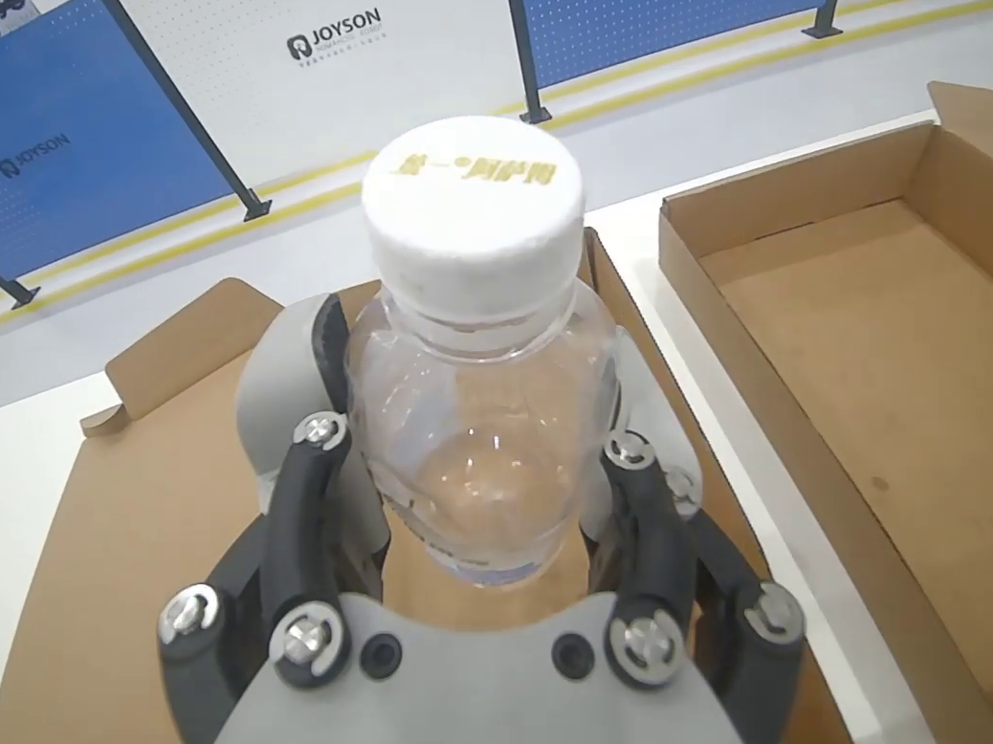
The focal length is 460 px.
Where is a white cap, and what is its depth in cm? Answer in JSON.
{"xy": [471, 206], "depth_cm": 7.6}
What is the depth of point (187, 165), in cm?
215.9
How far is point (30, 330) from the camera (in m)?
2.159
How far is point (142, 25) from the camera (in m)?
1.709
